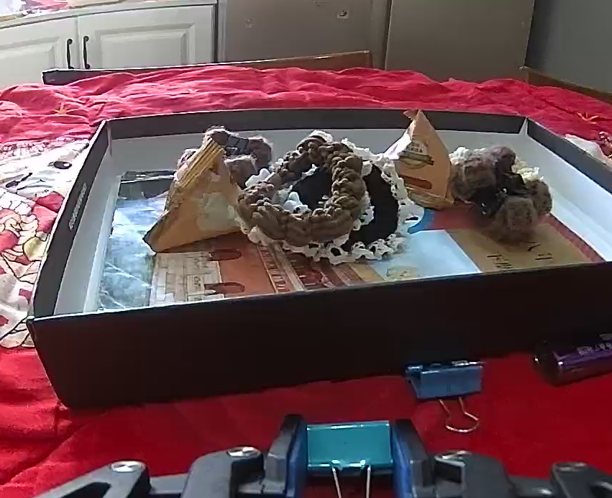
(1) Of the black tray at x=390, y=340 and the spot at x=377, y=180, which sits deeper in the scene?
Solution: That would be the spot at x=377, y=180.
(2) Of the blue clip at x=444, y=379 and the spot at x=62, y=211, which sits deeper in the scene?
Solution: That would be the spot at x=62, y=211.
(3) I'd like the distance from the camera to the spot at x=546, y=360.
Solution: I'd say 19.9cm.
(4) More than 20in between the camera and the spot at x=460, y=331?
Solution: Nope.
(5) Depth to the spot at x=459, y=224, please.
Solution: The camera is 29.5cm from the spot at x=459, y=224.
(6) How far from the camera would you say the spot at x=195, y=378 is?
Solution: The depth is 17.6cm.
